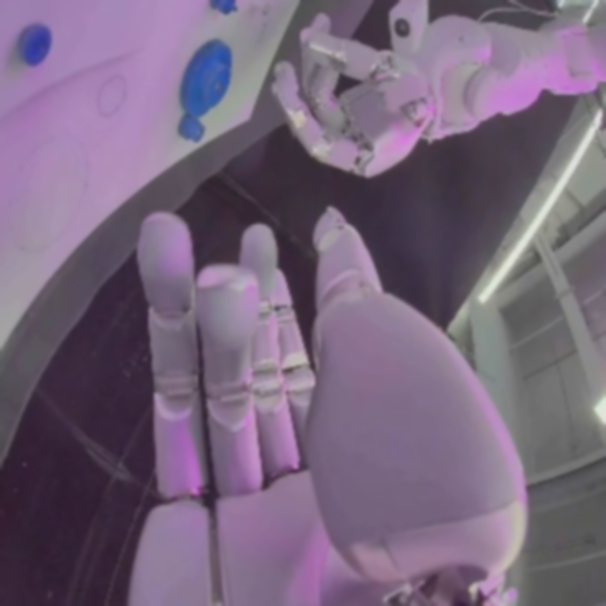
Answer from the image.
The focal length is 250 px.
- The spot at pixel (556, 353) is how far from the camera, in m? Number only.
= 1.6
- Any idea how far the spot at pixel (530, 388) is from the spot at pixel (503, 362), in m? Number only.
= 0.5
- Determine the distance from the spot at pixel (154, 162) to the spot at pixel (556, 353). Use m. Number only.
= 3.0
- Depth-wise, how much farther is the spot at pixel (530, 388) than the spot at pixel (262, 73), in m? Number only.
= 1.5
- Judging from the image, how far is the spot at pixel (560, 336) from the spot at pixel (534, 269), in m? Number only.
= 0.7
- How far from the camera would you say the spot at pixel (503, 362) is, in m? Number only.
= 1.8
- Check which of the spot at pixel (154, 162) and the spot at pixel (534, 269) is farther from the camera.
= spot at pixel (534, 269)
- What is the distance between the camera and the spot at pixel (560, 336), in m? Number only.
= 1.6
